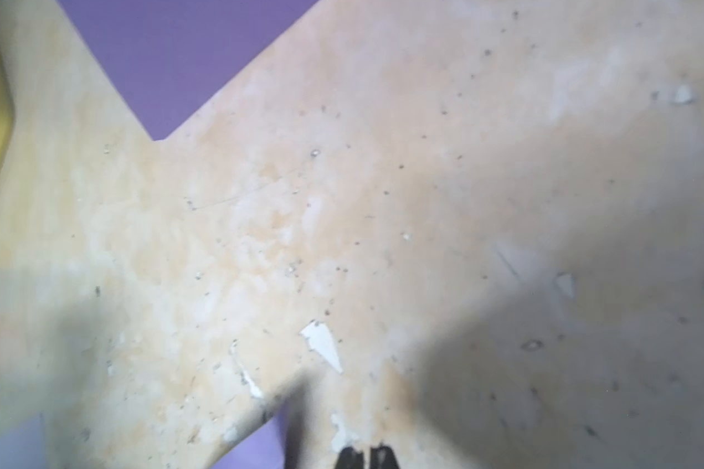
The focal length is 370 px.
[request] How much approach distance remains between the fingertips and the purple paper at pixel x=180, y=4?
[reply] Still 0.077 m.
[request] How far do the fingertips need to slide left or right to match up with the purple paper at pixel x=180, y=4?
[reply] Roughly 0.057 m to the left.
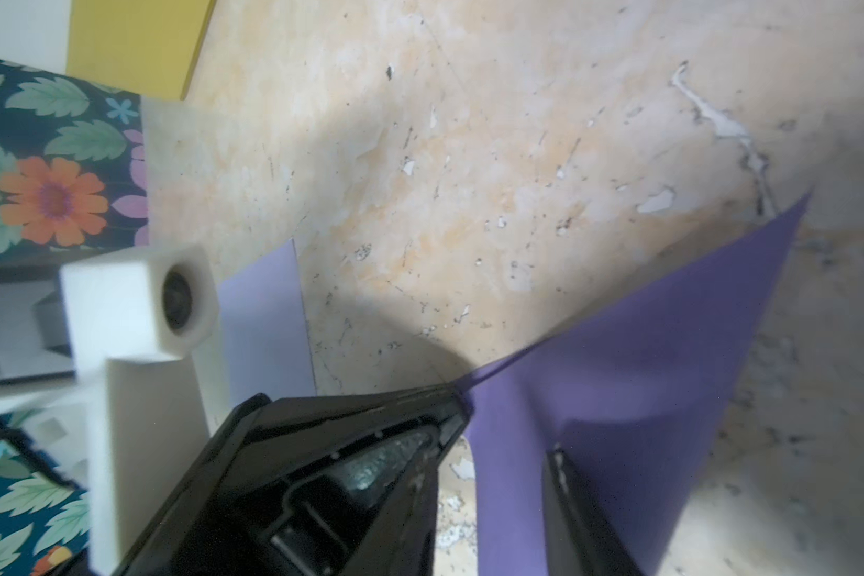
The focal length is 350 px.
[request] How much approach distance remains between the fingertips and the lilac paper at pixel x=622, y=389?
[reply] Still 0.020 m.
[request] How far do the fingertips need to slide left or right to match up with the lilac paper at pixel x=622, y=389?
[reply] Roughly 0.043 m to the right.
